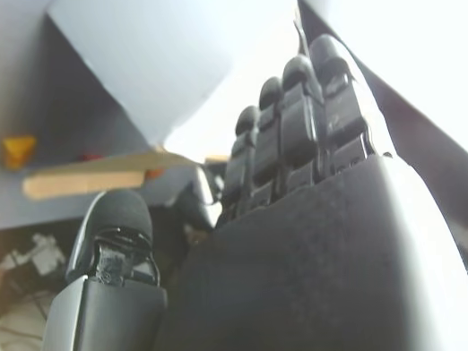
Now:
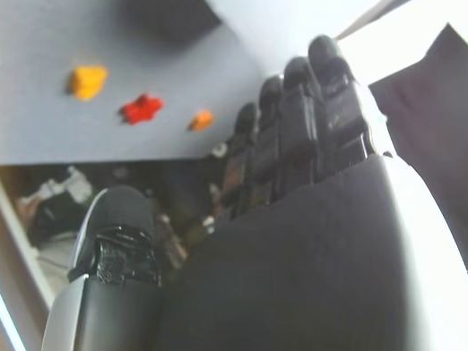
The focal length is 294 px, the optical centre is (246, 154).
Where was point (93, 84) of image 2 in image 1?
[22, 152]
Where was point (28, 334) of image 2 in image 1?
out of view
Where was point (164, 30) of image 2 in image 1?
[89, 96]
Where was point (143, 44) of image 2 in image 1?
[70, 110]
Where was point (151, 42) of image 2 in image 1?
[78, 107]
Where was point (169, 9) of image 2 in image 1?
[89, 78]
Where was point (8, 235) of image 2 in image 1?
out of view
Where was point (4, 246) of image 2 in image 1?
out of view
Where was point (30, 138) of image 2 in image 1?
out of view
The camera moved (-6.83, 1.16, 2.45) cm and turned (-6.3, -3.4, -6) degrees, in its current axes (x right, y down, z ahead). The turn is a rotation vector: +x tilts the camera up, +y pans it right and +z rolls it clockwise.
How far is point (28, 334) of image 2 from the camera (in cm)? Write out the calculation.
Match in image 1: out of view, so can't triangulate
Estimated depth ≈ 48.3 cm
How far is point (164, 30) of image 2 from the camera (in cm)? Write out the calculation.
Match in image 1: (89, 96)
Lens distortion: small
Corrected for the turn = (89, 96) rotated by (6.3, 3.4, 6) degrees = (115, 48)
Shift in x = 115 − 164 = -49 px
Pixels from centre = 115 − 246 = -131 px
Depth = (focal length × move right − pixels from centre × move ahead) / shift = (294 × (-6.83) − (-131) × 2.45) / (-49) = (-2008.02 − (-320.95)) / (-49) = -1687.07 / (-49) = 34.4 cm
